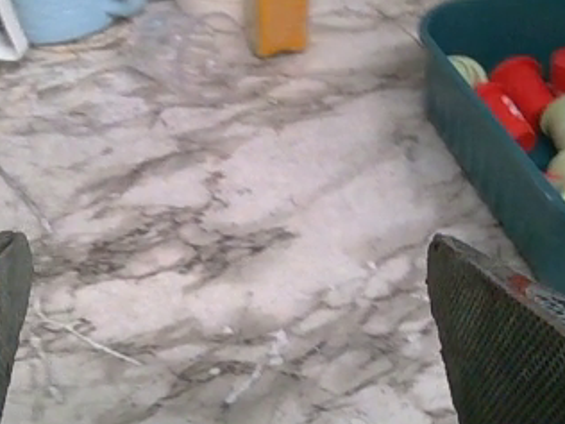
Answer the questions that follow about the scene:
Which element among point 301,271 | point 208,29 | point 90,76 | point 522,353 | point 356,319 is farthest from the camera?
point 208,29

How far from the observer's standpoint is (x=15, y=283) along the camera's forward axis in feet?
0.456

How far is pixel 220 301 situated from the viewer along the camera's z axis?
1.177 feet

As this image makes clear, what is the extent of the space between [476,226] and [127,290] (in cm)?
19.5

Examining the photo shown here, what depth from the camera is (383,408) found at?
31.6cm

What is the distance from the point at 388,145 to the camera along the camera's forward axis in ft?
1.489

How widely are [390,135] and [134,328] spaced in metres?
0.214

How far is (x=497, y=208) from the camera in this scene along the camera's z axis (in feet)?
1.278

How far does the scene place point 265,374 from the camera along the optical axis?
1.073 feet

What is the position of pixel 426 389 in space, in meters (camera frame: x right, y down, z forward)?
(0.064, 0.079, 0.323)

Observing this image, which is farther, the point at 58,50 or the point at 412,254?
the point at 58,50

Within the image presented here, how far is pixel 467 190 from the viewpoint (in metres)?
0.423

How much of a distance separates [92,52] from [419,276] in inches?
12.70

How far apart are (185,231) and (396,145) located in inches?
5.91

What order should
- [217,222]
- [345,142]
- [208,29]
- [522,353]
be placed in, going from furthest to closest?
[208,29]
[345,142]
[217,222]
[522,353]

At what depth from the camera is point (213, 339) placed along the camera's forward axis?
13.46 inches

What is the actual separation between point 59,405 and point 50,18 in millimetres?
324

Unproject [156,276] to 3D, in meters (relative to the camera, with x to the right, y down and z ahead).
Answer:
(-0.067, 0.034, 0.371)

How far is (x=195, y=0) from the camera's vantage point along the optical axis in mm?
564

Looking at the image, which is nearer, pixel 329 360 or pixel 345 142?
pixel 329 360

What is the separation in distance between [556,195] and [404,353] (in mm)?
99

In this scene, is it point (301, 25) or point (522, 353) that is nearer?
point (522, 353)

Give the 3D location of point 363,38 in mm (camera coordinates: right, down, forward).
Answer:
(65, -139, 557)
